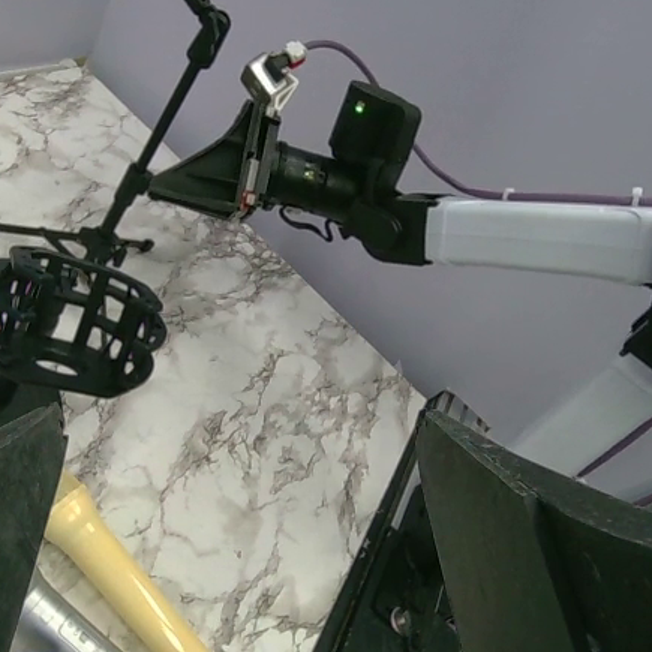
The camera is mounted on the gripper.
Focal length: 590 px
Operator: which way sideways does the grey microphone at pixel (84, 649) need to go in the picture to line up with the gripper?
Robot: Right.
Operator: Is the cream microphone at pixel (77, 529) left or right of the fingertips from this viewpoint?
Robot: Left.
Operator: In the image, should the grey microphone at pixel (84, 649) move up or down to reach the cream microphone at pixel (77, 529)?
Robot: Up.
